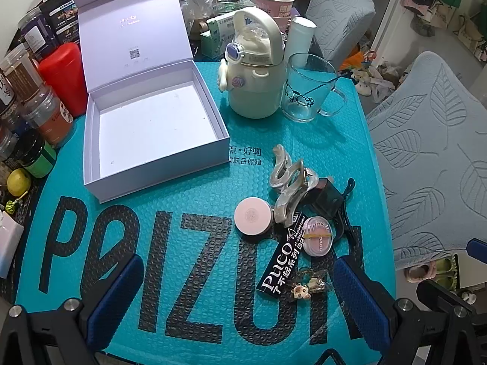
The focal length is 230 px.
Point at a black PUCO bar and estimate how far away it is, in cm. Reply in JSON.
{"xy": [281, 267], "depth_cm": 27.1}
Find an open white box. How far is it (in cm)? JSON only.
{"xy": [151, 129], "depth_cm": 38.8}
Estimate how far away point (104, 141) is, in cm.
37.5
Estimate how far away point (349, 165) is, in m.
0.37
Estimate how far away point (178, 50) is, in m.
0.39
